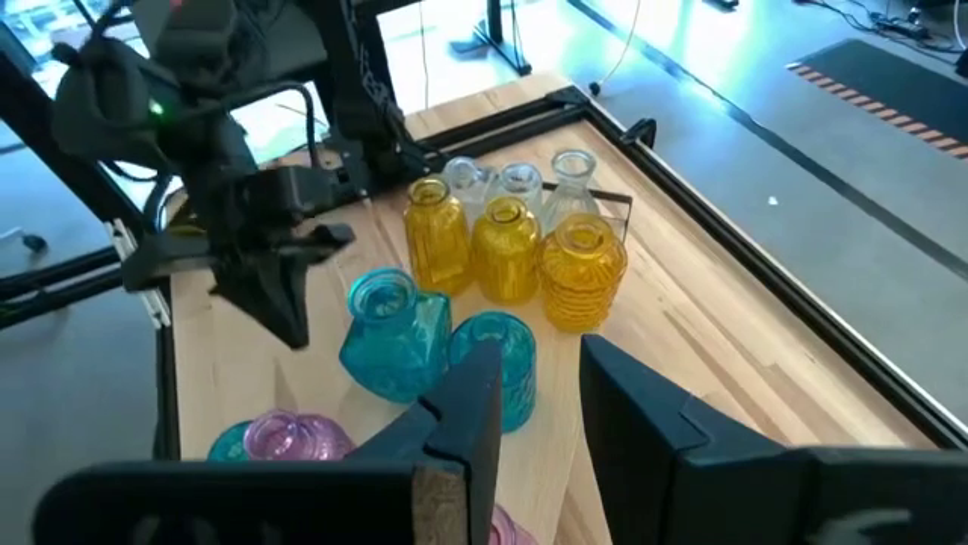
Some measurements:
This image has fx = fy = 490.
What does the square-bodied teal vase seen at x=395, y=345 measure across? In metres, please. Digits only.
0.069

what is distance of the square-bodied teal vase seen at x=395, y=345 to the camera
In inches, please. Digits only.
12.9

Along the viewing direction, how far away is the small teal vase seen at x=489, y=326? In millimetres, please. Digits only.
339

